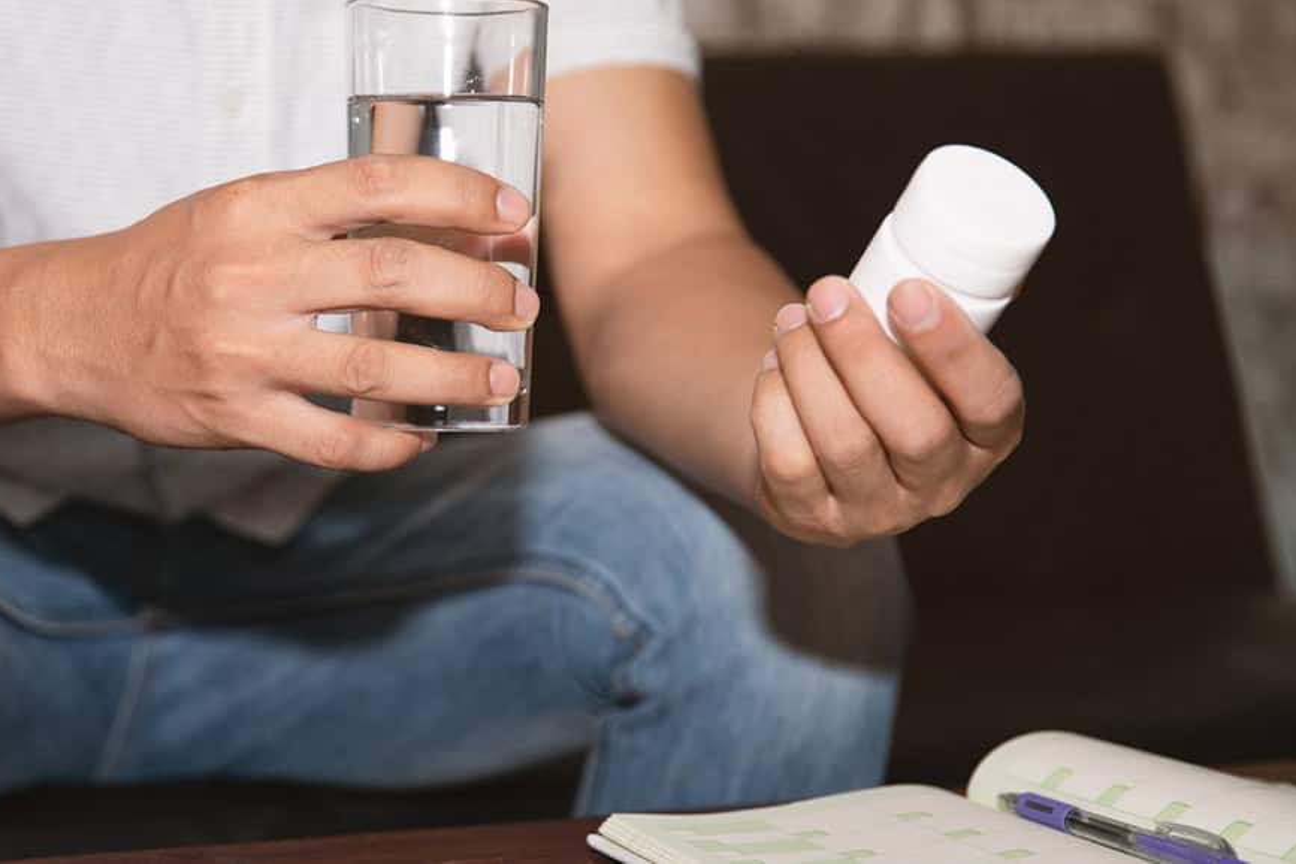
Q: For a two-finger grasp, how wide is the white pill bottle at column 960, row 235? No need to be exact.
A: It's about 5 cm across.
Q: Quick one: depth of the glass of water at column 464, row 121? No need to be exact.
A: The depth is 86 cm.
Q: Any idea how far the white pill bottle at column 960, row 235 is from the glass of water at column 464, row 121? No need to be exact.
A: Best guess: 16 cm.
